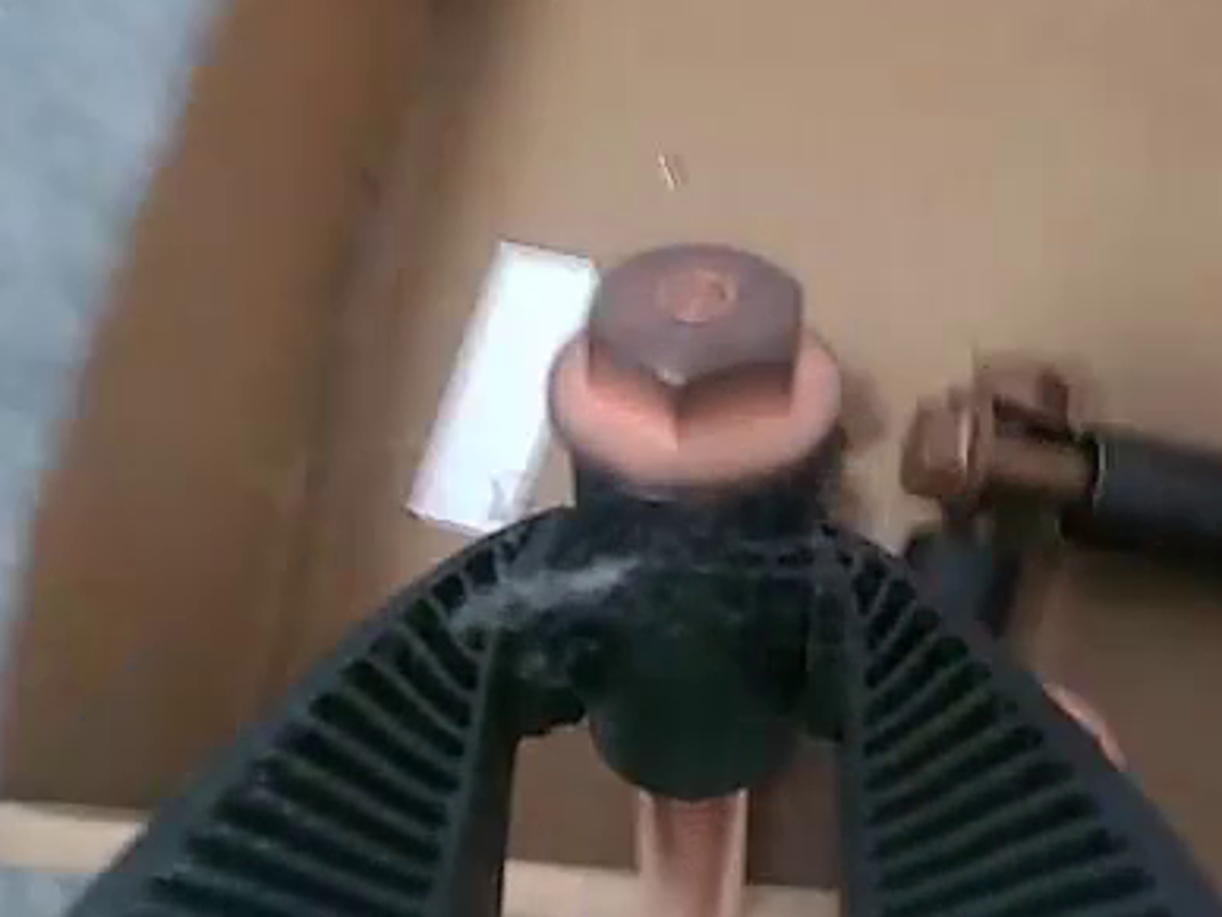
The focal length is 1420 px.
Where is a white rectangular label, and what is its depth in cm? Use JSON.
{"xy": [483, 452], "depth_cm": 23.8}
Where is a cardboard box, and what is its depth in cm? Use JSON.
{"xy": [1113, 11], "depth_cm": 26.8}
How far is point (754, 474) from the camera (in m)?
0.114
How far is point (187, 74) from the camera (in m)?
0.204
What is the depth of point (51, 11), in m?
0.293
